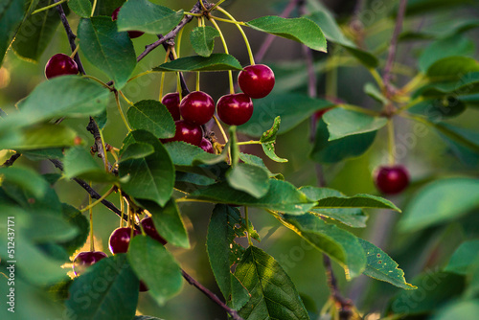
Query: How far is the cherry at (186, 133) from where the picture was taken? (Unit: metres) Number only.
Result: 0.374
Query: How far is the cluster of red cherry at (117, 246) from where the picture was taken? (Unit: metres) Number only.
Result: 0.353
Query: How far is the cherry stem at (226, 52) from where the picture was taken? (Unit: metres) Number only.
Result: 0.377
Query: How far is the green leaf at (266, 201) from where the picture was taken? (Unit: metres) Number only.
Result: 0.324
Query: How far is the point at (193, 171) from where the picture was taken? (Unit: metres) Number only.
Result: 0.337
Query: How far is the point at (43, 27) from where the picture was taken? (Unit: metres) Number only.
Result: 0.449
